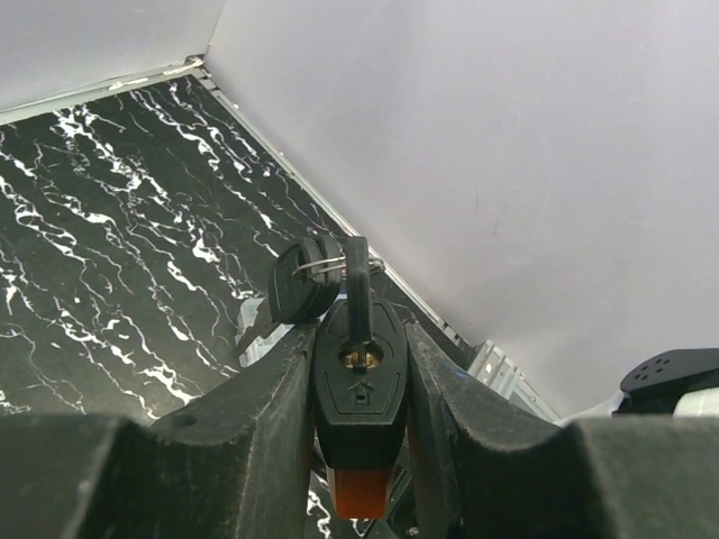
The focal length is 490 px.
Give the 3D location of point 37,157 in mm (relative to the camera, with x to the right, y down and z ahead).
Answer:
(-421, -146, 638)

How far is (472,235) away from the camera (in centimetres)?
78.6

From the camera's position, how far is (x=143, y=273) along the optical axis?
2.065 ft

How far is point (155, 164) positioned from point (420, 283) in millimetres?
483

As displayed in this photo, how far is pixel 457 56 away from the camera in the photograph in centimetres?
66.3

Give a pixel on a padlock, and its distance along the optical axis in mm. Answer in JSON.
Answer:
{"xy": [358, 410], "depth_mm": 111}

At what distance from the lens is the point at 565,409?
33.88 inches

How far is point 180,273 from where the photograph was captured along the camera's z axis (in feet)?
2.153

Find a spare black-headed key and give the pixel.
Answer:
(300, 284)

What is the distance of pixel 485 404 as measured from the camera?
8.3 centimetres

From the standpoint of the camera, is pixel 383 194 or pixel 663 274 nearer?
pixel 663 274

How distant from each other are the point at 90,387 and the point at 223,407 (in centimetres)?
53.5

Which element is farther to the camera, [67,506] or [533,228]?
[533,228]

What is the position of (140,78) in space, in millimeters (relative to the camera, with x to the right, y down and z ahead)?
(-357, -313, 797)

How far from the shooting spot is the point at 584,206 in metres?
0.667

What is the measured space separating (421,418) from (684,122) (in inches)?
25.05

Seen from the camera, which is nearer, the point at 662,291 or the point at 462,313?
the point at 662,291

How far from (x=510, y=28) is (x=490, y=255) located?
1.095ft

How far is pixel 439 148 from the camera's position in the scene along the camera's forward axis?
2.438 feet
